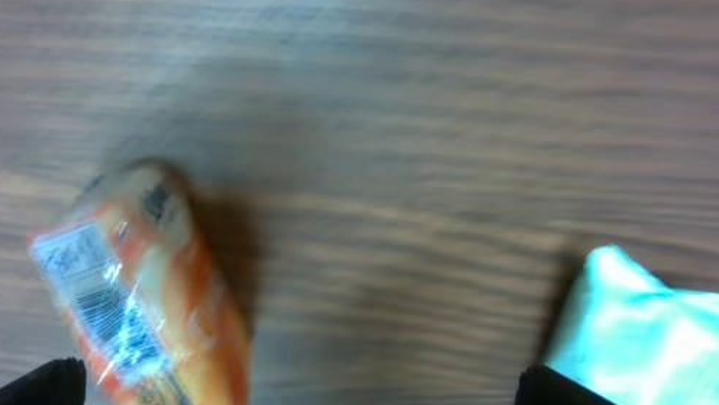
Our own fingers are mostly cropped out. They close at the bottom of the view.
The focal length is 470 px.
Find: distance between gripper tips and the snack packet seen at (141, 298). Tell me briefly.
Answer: Roughly 0.044 metres.
